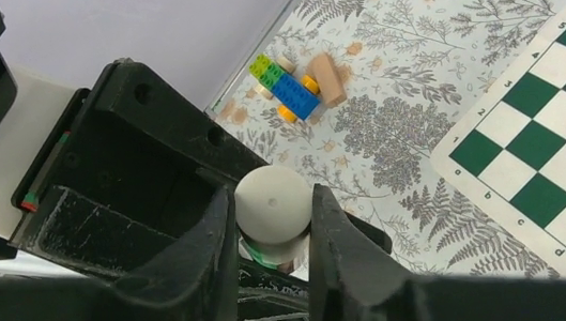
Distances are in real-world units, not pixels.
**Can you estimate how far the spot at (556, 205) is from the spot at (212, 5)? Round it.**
55 cm

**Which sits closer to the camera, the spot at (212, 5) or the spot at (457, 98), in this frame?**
the spot at (457, 98)

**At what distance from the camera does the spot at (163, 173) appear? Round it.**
19 cm

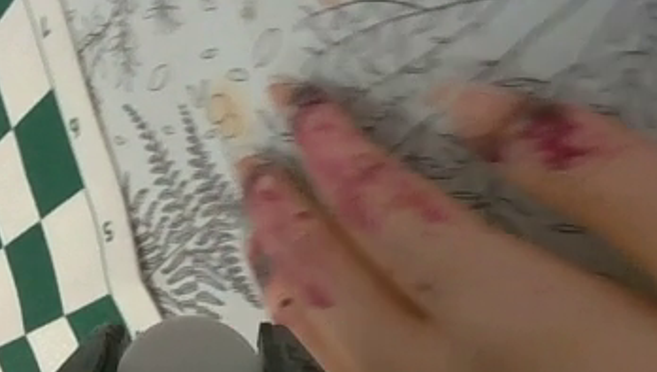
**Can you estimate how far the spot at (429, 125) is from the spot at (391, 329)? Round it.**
5 cm

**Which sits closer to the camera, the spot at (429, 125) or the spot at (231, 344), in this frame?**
the spot at (231, 344)

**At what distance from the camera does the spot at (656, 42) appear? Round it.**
15 cm

